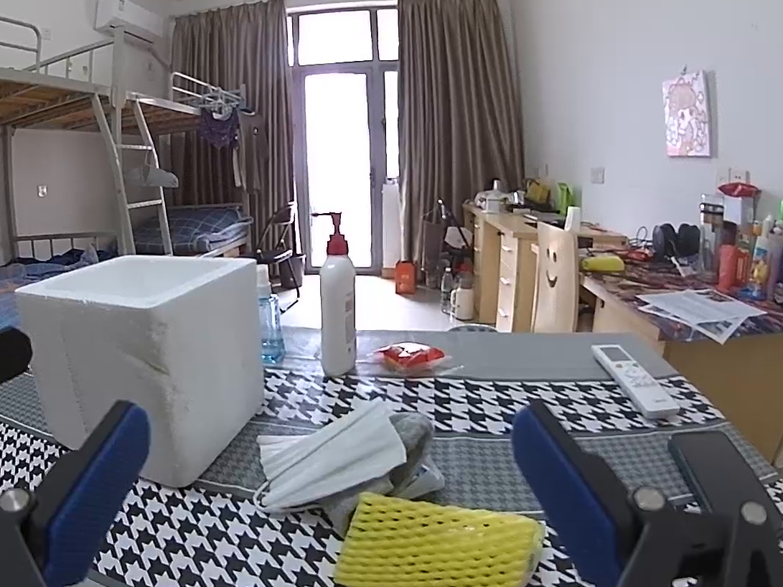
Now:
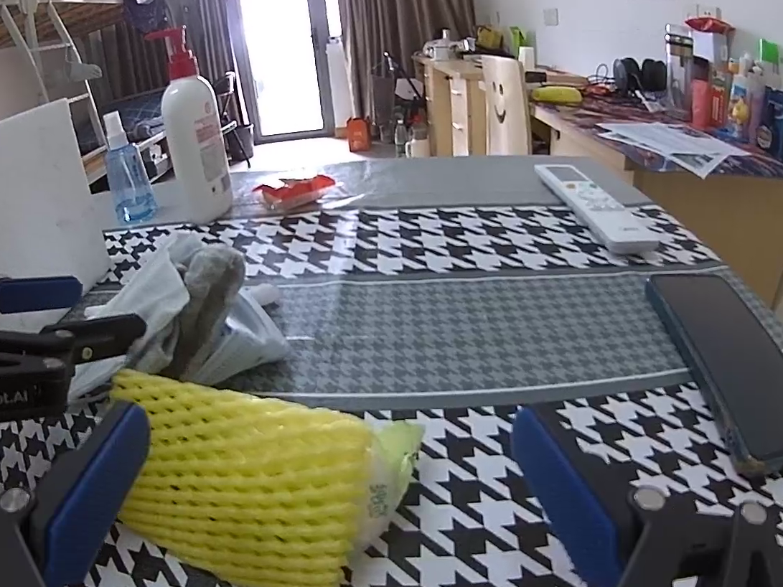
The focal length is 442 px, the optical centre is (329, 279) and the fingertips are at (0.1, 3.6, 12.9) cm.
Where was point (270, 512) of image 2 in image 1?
[476, 571]
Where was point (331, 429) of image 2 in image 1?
[517, 524]
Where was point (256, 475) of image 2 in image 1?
[471, 551]
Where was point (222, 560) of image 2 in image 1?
out of view
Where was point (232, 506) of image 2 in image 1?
[453, 570]
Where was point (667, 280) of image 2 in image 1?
[684, 436]
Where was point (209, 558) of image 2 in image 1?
out of view
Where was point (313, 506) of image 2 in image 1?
[504, 566]
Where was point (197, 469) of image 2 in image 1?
[430, 551]
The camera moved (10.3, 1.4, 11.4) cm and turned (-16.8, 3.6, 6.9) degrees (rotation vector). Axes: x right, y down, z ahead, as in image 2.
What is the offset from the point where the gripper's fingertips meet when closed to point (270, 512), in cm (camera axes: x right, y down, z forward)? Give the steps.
Same point in image 1: (476, 571)
Lens distortion: too large to triangulate
Depth by eye ≈ 12.5 cm
Right of the camera ≈ -1.9 cm
Down from the camera ≈ 7.4 cm
From the fingertips = (right, down, depth) - fingertips = (-1.9, 7.4, 12.5) - (0.1, 3.6, 12.9) = (-2.0, 3.8, -0.4) cm
Is that point where the fingertips would close? no
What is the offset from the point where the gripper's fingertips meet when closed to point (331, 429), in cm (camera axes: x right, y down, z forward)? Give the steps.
Same point in image 1: (517, 524)
Lens distortion: too large to triangulate
Depth by eye ≈ 12.9 cm
Right of the camera ≈ 0.1 cm
Down from the camera ≈ 4.6 cm
From the fingertips = (right, down, depth) - fingertips = (0.1, 4.6, 12.9) - (0.1, 3.6, 12.9) = (0.0, 1.0, 0.0) cm
Is that point where the fingertips would close? yes
